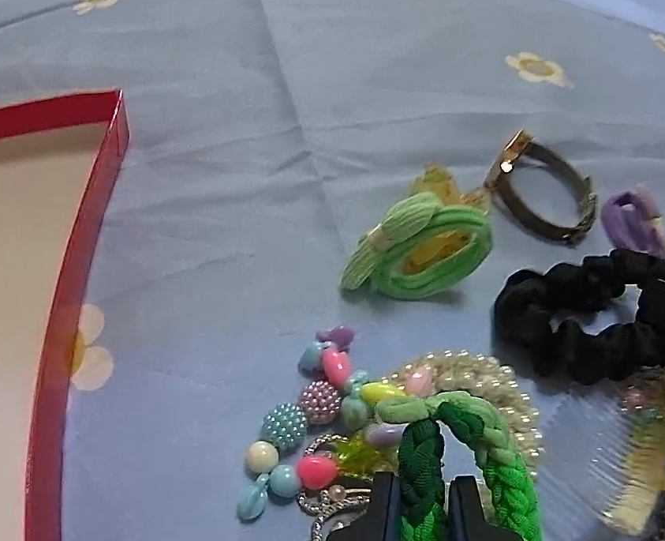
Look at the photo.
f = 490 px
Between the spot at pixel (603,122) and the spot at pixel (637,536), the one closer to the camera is the spot at pixel (637,536).
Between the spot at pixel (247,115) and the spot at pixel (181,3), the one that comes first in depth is the spot at pixel (247,115).
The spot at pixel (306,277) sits 18.0 cm from the camera.
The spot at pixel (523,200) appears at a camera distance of 22.4 cm.
